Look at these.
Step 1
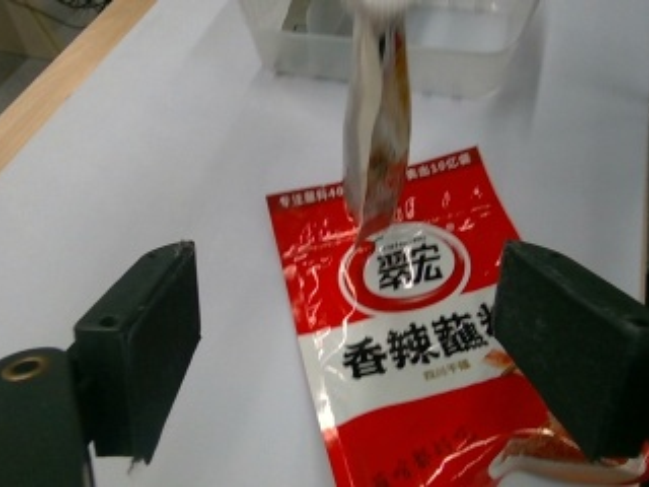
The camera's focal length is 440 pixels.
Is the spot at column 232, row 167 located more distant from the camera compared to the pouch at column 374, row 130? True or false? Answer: true
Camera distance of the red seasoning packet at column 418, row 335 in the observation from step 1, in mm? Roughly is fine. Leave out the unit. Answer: 266
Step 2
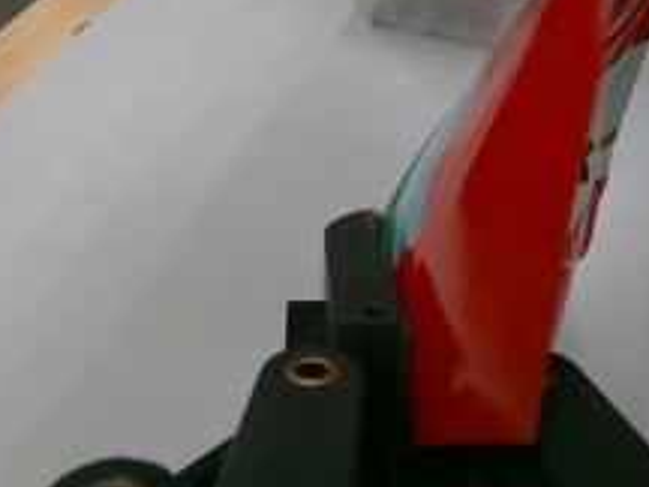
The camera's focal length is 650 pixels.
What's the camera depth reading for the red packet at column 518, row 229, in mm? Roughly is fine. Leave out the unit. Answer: 72
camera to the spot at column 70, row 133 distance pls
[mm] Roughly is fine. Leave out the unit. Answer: 401
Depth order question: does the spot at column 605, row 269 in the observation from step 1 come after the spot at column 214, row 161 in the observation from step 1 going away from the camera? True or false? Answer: false
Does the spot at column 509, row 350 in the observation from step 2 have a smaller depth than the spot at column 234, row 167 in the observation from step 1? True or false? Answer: true
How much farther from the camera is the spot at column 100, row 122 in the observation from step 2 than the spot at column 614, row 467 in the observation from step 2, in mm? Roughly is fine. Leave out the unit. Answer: 343
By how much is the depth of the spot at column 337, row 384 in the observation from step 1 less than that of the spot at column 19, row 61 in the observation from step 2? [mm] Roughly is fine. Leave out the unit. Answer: 225
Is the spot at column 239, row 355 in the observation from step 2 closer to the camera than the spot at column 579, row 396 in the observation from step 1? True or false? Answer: false
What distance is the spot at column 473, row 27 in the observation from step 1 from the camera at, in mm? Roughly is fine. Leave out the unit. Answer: 413
